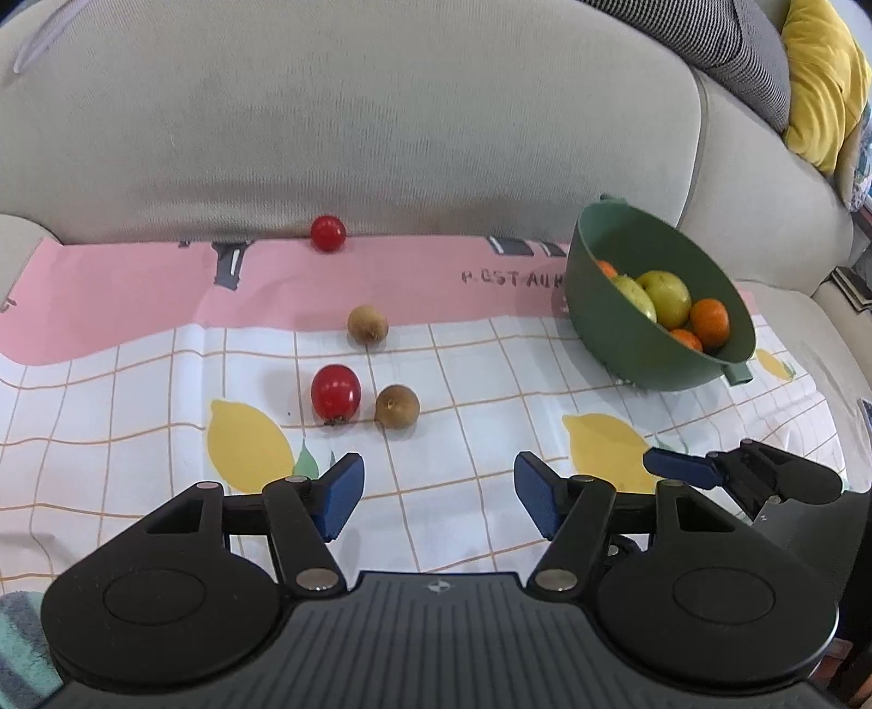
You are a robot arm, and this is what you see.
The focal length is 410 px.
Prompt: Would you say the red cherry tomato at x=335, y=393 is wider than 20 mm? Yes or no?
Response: Yes

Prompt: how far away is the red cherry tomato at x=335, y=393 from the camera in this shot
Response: The depth is 23.2 cm.

